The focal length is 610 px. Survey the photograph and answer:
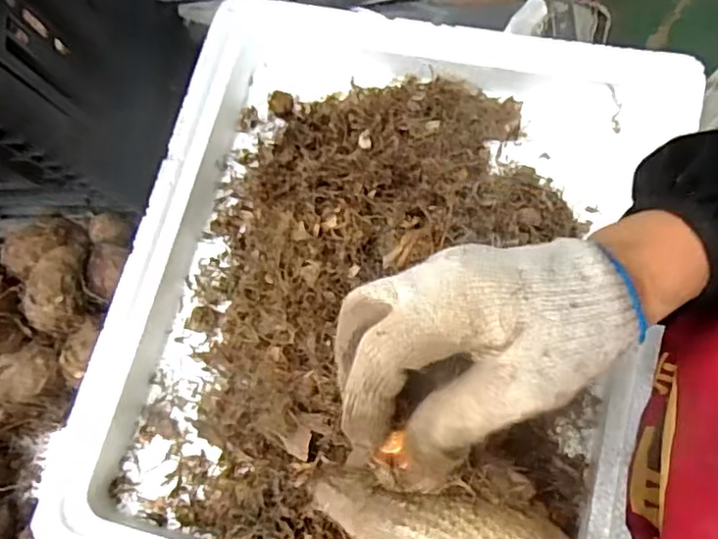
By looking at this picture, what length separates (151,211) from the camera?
0.470 m

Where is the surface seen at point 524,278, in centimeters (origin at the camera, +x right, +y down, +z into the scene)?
(6.7, 0.4, 24.5)

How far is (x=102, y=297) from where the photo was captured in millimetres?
467

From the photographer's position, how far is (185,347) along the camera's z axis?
47.7 centimetres

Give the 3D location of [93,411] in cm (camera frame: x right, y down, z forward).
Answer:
(-18.6, 10.1, 43.5)

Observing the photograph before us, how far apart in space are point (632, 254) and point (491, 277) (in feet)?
0.231

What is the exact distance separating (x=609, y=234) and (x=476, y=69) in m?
0.253

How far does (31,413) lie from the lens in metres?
0.465

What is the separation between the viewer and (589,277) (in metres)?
0.247

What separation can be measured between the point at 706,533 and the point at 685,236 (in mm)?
123

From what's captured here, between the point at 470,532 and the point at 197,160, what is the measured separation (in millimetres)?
358

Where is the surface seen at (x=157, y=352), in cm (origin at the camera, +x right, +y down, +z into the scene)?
(-15.5, 6.6, 47.9)

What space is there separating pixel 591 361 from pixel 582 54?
0.299 m

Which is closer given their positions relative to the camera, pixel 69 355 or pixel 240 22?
pixel 69 355

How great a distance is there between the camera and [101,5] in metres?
0.499

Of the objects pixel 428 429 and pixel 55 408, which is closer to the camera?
pixel 428 429

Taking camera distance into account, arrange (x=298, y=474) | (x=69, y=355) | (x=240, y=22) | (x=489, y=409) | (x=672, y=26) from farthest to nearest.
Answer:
(x=672, y=26), (x=240, y=22), (x=69, y=355), (x=298, y=474), (x=489, y=409)

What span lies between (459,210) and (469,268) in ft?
0.644

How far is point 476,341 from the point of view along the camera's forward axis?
24.2 cm

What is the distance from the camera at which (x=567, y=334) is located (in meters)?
0.238

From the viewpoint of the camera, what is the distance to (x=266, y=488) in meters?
0.421

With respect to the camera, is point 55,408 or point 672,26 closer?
point 55,408

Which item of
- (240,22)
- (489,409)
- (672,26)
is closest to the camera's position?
(489,409)
